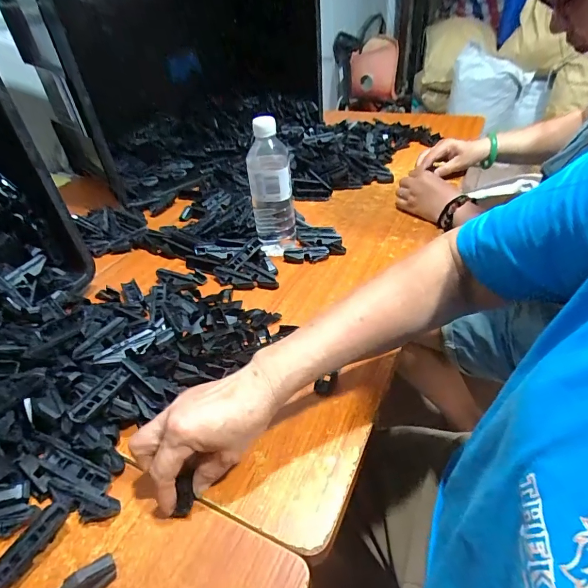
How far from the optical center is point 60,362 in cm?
44.8

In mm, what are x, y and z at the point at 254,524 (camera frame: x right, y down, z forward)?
(-34, 199, 333)

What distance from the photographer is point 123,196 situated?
0.83m

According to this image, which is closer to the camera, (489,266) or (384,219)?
(489,266)

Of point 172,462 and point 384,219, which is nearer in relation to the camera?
point 172,462

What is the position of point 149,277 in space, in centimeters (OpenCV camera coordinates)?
(-24.1, -2.8, 64.6)

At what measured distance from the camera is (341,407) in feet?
1.37

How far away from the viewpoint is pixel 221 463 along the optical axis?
332mm

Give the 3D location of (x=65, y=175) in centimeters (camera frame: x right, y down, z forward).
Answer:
(-63.2, -32.9, 106.7)

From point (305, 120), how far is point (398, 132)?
10.34 inches

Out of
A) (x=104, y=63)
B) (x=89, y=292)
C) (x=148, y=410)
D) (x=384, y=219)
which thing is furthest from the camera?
(x=104, y=63)

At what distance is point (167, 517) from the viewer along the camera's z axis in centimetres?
34.2

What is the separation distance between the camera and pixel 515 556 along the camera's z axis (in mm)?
224

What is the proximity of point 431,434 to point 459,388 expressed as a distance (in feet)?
1.11

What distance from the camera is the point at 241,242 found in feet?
2.15

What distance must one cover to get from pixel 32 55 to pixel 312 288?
31.89 inches

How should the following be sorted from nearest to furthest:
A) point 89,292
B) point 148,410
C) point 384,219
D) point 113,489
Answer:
point 113,489 < point 148,410 < point 89,292 < point 384,219

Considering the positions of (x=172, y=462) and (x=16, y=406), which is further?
(x=16, y=406)

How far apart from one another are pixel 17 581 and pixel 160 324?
0.933 feet

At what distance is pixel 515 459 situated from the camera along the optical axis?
24.4cm

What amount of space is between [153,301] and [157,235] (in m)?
0.19

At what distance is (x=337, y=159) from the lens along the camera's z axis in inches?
34.14

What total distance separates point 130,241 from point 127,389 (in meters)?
0.36
